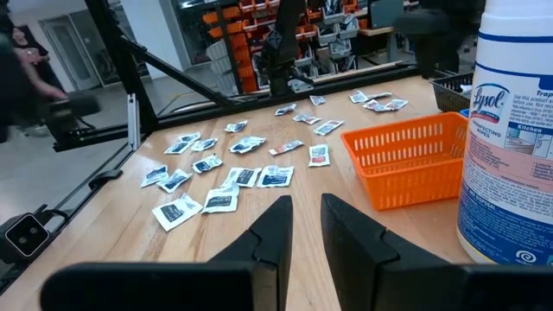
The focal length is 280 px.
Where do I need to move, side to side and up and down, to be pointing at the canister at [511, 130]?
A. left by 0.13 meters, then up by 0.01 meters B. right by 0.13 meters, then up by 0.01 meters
B

